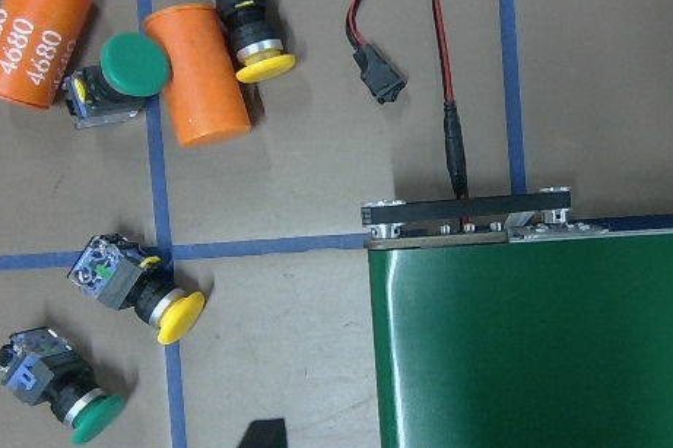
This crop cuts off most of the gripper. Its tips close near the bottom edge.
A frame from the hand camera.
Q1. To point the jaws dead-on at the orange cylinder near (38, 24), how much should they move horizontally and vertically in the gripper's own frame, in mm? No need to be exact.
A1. Move the gripper 257 mm left and 131 mm up.

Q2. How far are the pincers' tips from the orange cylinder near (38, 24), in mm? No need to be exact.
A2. Around 394 mm to the orange cylinder near (38, 24).

